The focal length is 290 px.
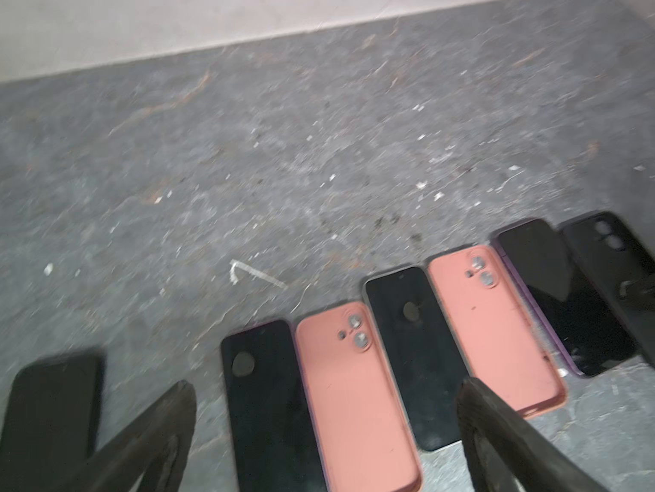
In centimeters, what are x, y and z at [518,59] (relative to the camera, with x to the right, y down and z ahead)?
(31.1, -28.2, 45.7)

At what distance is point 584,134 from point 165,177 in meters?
0.565

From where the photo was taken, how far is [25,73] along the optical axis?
0.450 meters

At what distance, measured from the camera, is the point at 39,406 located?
25.7 centimetres

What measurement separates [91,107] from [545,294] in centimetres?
63.5

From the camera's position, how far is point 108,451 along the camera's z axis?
6.9 cm

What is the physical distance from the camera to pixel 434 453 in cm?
25.0

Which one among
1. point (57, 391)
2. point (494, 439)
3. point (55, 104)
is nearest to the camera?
point (494, 439)

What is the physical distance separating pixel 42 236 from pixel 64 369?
0.528 feet

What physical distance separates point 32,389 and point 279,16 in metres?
0.565

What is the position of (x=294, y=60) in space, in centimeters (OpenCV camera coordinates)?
(-5.4, -28.1, 45.7)

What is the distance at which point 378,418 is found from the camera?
257 mm

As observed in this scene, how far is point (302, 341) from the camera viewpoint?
28.2 cm

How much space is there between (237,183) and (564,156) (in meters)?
0.431

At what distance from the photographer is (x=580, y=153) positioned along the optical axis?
379mm

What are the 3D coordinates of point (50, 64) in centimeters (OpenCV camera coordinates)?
(-44.5, -27.3, 45.3)

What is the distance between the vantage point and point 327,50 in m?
0.467

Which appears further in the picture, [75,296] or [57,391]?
[75,296]

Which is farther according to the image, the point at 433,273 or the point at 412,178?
the point at 412,178

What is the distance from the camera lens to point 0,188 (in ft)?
1.180

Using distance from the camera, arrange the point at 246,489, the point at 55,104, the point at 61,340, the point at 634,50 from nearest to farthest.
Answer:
the point at 246,489, the point at 61,340, the point at 55,104, the point at 634,50

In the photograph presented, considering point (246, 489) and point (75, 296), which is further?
point (75, 296)

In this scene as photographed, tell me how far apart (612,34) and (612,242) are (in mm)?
405
